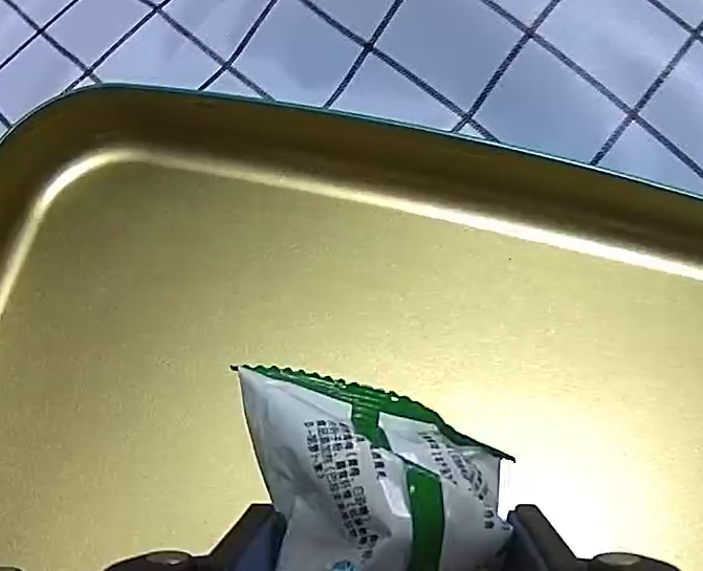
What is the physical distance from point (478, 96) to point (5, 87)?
0.181 metres

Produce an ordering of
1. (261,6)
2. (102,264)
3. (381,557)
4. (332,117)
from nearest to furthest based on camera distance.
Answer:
(381,557) → (332,117) → (102,264) → (261,6)

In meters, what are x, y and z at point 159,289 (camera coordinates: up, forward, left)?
(-0.001, 0.239, 0.060)

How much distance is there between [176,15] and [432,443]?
0.688 feet

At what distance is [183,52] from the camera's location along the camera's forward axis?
0.891 feet

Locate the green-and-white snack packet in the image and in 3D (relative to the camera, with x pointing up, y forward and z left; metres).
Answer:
[371,527], at (-0.039, 0.122, -0.003)

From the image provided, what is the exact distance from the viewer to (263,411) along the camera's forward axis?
0.422ft

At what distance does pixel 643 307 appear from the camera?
223mm

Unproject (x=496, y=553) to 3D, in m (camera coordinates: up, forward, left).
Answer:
(-0.048, 0.132, -0.026)

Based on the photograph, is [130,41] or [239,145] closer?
[239,145]

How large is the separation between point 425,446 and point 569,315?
0.108 m

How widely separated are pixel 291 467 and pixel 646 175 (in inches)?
6.25

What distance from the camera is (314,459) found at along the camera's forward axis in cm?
12.4

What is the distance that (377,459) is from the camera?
0.409 ft

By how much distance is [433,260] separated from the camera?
23.4 cm

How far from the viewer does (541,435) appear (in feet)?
0.700

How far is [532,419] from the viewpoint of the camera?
8.46 inches

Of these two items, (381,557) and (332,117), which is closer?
(381,557)
